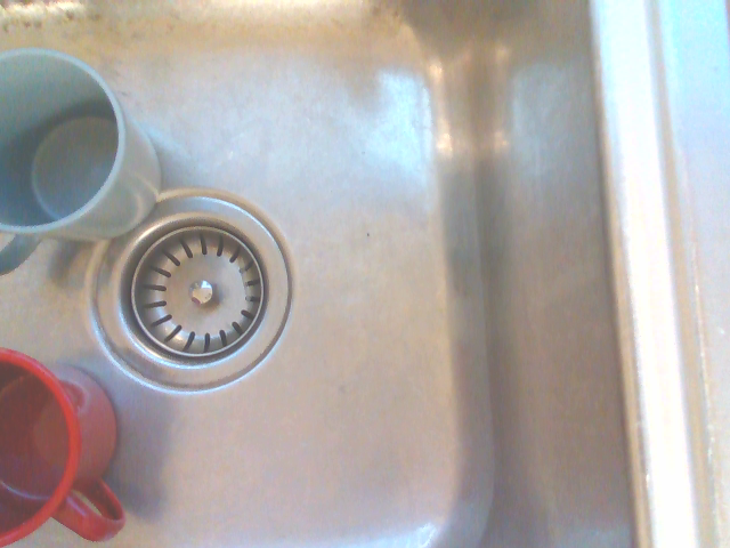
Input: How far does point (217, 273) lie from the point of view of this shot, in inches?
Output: I'd say 15.2 in.
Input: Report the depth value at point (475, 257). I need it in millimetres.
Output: The camera is 378 mm from point (475, 257).
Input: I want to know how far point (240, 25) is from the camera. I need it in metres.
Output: 0.388 m from the camera.
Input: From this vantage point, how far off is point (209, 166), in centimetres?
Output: I'd estimate 38.3 cm.
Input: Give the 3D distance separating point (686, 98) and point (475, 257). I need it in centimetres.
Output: Straight line: 18.0 cm.
